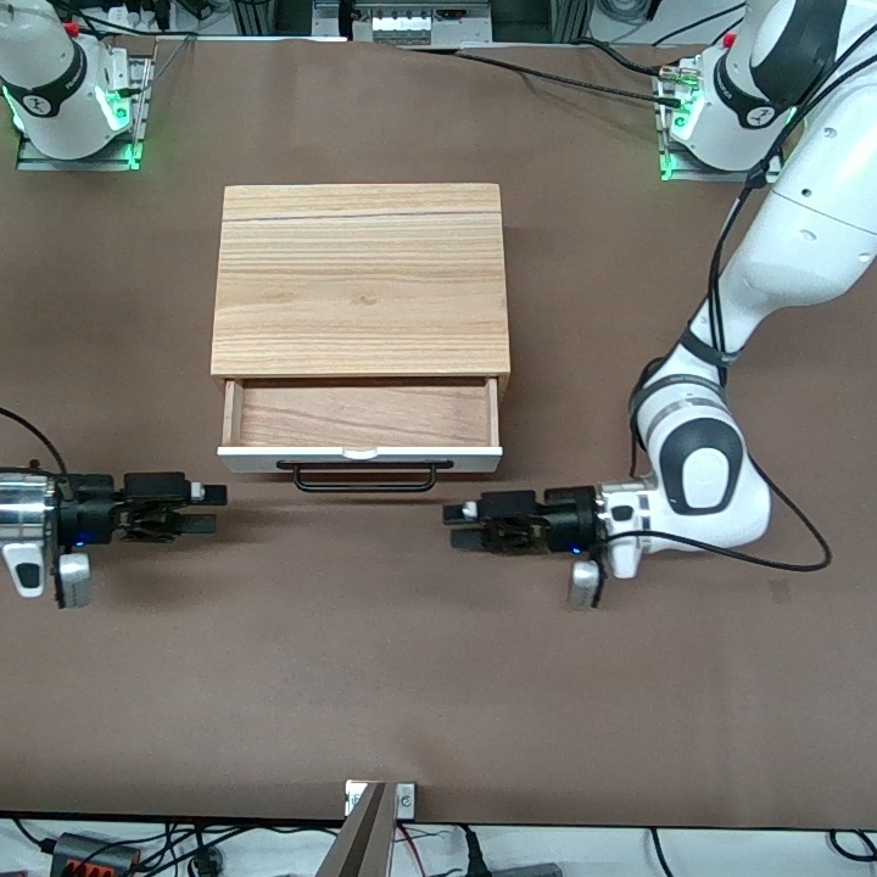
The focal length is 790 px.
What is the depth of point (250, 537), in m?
1.08
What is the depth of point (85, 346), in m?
1.17
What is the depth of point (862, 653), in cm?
102.1
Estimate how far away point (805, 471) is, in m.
1.10
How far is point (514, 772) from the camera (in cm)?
97.7
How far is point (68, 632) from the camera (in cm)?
103.3
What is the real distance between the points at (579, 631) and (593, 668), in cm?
4.8
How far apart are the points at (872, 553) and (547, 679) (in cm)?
47.2
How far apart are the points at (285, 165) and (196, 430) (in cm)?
46.0
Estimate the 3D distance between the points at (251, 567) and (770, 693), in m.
0.69
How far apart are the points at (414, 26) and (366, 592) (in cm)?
179.2
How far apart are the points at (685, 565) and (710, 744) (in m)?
0.22
